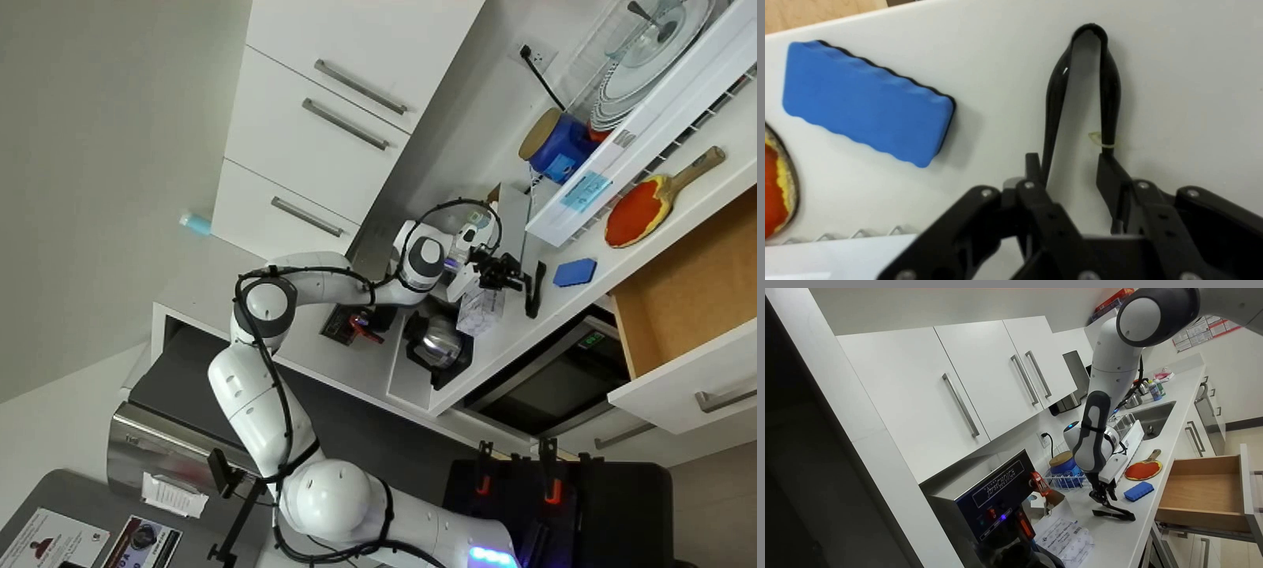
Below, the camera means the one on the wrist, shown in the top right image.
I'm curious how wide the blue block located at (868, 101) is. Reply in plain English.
Side to side, the width of the blue block located at (868, 101) is about 0.053 metres.
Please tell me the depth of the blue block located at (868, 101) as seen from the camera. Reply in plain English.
The camera is separated from the blue block located at (868, 101) by 0.188 metres.
